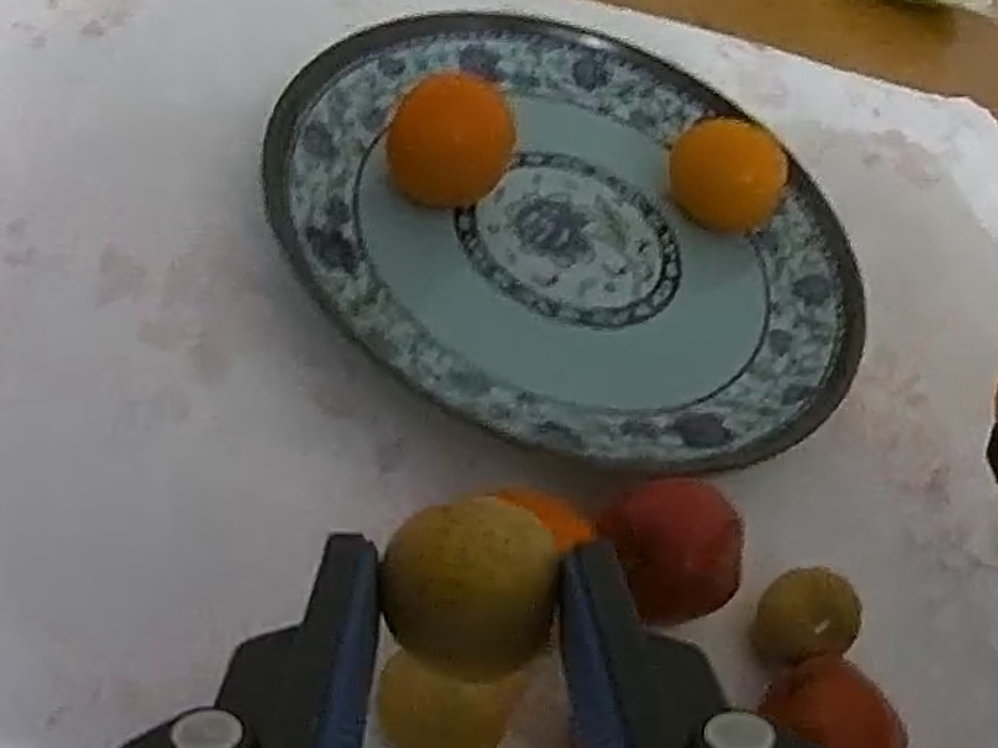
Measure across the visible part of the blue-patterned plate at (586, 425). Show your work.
Physical size ≈ 17.4 cm
Edge pixels: (275, 107), (855, 375)
Size in pixels = √((855 - 275)² + (375 - 107)²) = 639 px
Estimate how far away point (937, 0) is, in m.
0.463
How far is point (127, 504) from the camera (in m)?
0.175
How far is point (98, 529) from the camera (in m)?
0.170
